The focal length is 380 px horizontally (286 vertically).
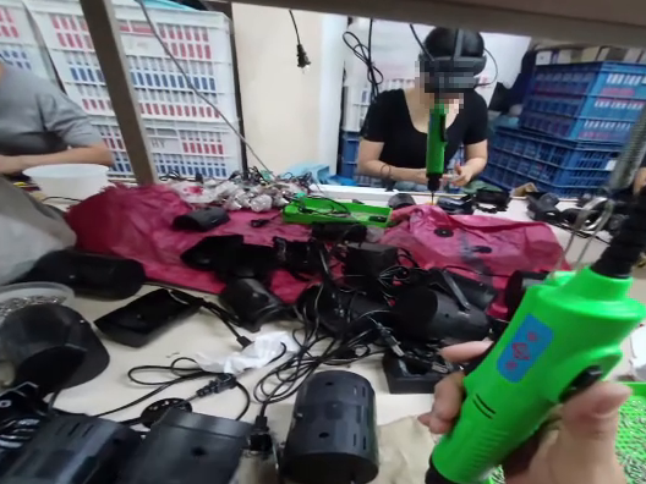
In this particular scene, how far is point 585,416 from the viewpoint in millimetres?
120

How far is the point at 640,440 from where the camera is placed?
1.047ft

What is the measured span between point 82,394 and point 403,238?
0.60 m

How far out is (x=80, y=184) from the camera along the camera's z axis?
102.0cm

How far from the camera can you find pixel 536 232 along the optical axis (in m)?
0.84

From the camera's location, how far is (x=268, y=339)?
0.43m

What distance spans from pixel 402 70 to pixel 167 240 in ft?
4.76

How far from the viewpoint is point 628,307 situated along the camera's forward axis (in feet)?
0.40

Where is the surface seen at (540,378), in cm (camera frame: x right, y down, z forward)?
(8.3, 6.8, 13.0)

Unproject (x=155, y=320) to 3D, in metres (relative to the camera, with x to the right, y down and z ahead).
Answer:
(-0.218, 0.138, 0.502)

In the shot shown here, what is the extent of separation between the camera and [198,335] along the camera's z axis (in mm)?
488

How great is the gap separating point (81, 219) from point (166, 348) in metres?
0.38

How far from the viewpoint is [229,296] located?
1.857 feet

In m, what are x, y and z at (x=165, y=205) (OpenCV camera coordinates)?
(-0.335, -0.094, 0.891)

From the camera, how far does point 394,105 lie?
1.37m

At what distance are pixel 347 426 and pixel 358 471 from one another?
1.89 inches
